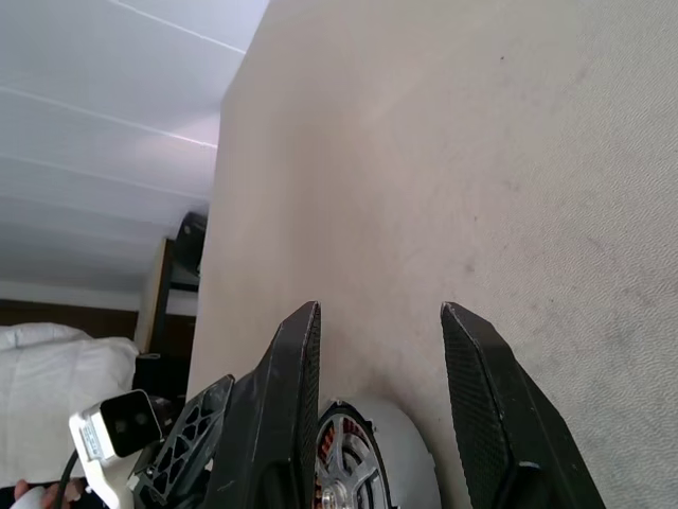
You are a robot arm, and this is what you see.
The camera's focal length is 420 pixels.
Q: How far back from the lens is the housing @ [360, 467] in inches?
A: 6.6
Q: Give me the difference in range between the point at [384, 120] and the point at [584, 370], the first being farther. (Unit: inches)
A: 5.7
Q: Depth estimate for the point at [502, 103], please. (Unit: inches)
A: 7.1
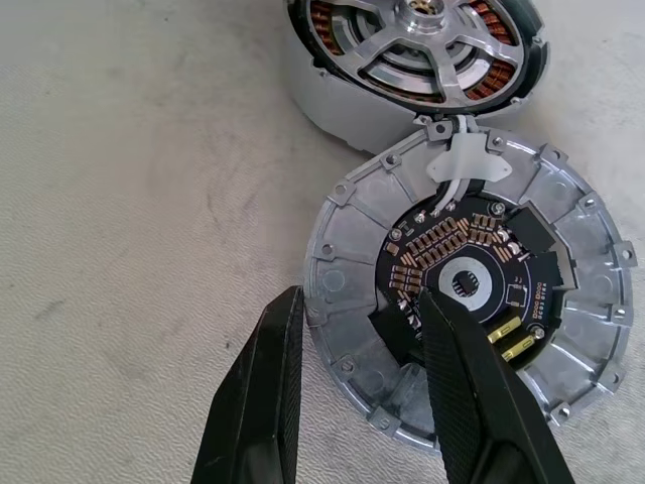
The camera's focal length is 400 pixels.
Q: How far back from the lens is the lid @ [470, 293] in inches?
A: 4.6
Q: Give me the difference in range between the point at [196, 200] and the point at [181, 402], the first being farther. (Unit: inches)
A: 1.0
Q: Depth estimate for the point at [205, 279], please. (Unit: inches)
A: 5.0
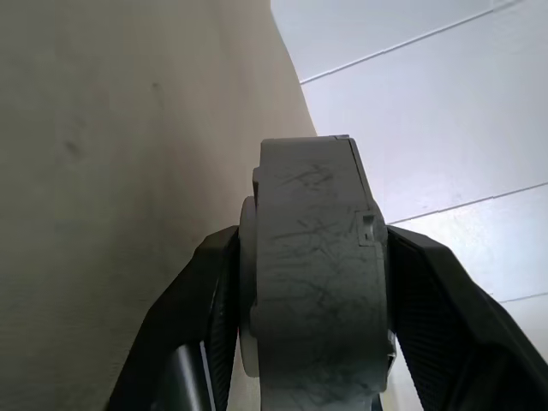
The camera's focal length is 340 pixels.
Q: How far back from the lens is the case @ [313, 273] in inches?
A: 2.9
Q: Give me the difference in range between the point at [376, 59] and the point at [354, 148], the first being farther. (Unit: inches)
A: 23.3
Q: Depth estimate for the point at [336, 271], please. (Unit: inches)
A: 2.9
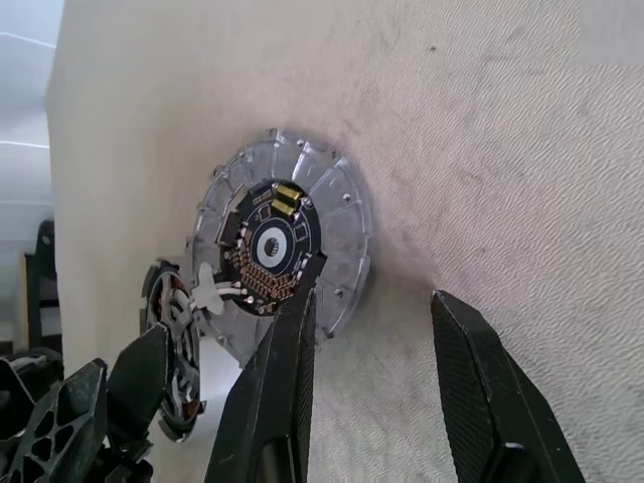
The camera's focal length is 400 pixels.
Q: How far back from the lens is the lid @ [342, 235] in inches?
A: 5.0
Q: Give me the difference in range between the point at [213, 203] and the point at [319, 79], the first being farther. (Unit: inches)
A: 0.9
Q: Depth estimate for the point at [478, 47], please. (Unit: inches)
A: 4.2
